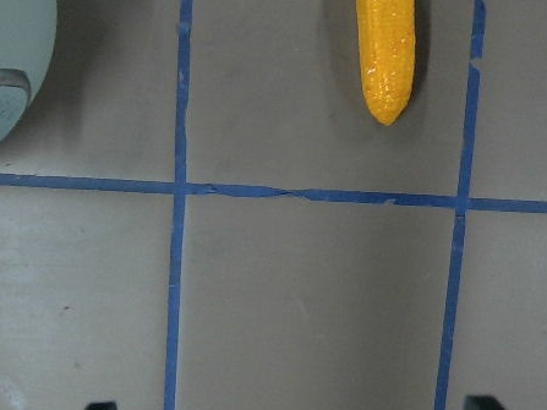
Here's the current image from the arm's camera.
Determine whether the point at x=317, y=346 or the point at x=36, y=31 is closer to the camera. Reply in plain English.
Between the point at x=317, y=346 and the point at x=36, y=31, the one closer to the camera is the point at x=36, y=31.
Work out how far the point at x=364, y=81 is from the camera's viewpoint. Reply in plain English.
The point at x=364, y=81 appears at a camera distance of 44.5 cm.
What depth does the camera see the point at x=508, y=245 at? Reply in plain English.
From the viewpoint of this photo, the point at x=508, y=245 is 48.5 cm away.
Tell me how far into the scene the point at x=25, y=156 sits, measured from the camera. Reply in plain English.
The point at x=25, y=156 is at a depth of 46.5 cm.
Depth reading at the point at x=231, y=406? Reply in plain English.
By my estimate, the point at x=231, y=406 is 49.5 cm from the camera.
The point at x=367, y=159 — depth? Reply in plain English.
By my estimate, the point at x=367, y=159 is 47.3 cm from the camera.
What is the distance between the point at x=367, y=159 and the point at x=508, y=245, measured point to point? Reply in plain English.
The distance from the point at x=367, y=159 to the point at x=508, y=245 is 13.8 cm.
